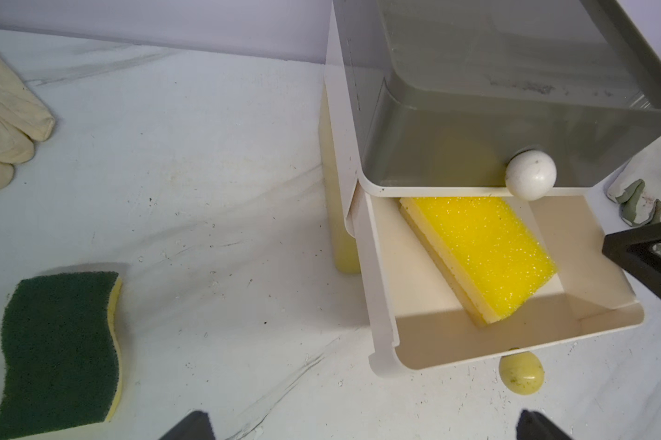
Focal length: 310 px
Query: Facing the lens head-on, would the green scouring sponge at [59, 353] be off to your right or left?
Result: right
Query: If this shot were displayed mirrored, like a selfie preview, is the yellow sponge at [479, 252] on the right or left of the green scouring sponge at [59, 353]?
Result: left
Query: Mirror this picture across its vertical midline: is the yellow sponge at [479, 252] now right or left of centre?
Result: left
